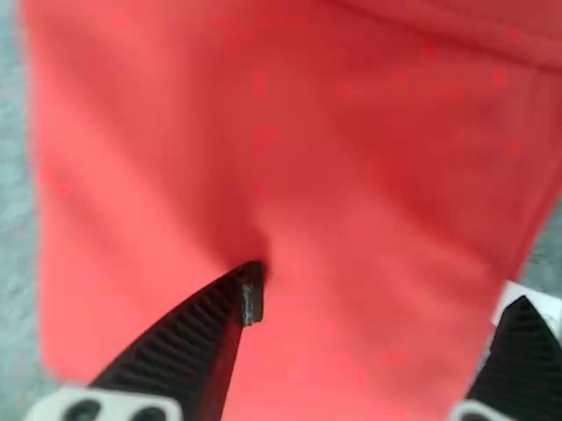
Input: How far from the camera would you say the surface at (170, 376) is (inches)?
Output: 3.3 inches
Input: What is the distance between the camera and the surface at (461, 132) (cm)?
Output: 12.5 centimeters
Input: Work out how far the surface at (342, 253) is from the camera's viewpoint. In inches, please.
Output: 5.6 inches
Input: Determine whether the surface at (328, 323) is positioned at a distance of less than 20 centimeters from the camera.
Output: yes
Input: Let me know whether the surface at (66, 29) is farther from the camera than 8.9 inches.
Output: no
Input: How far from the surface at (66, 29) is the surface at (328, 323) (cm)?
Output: 12.8 centimeters
